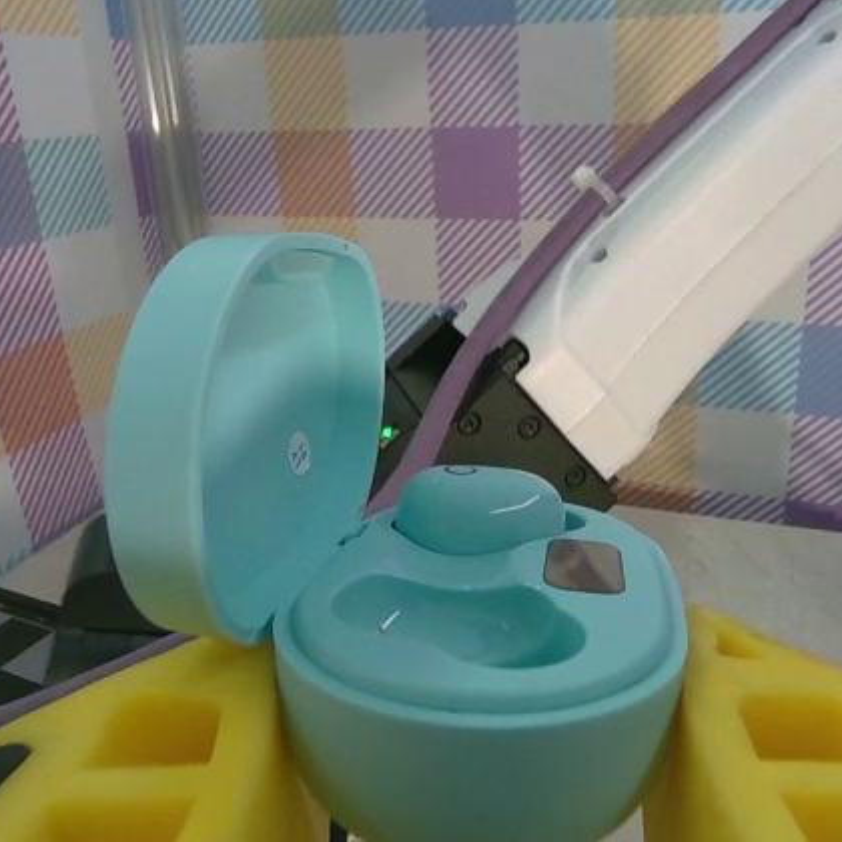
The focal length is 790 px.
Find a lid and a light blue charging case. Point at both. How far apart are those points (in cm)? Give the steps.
Lid: pixel (239, 432), depth: about 7.6 cm
Light blue charging case: pixel (490, 692), depth: about 5.8 cm
Difference in the image plane: about 3.0 cm
Depth difference = 7.6 - 5.8 = 1.8 cm
Straight-line distance = sqrt(difference in the image plane^2 + depth difference^2) = sqrt(3.0^2 + 1.8^2) = 3.5 cm
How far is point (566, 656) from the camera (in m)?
0.068
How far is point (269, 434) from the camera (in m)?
0.082
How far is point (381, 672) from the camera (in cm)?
6.0
